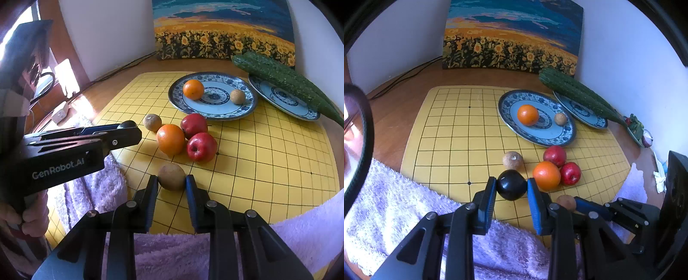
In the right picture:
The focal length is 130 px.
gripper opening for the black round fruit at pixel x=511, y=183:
3 cm
